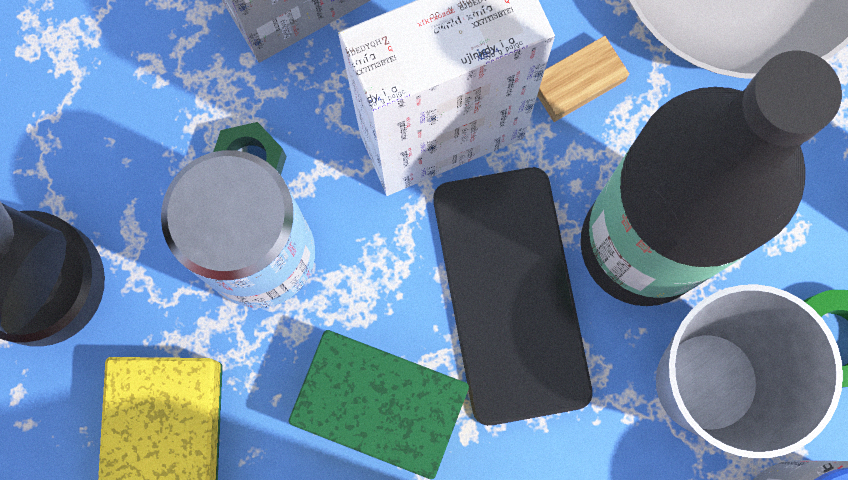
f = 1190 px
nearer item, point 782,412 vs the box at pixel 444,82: the box at pixel 444,82
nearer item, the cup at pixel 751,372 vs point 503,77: point 503,77
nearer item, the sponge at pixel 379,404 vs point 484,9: point 484,9
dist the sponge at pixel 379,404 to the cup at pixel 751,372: 21.7cm
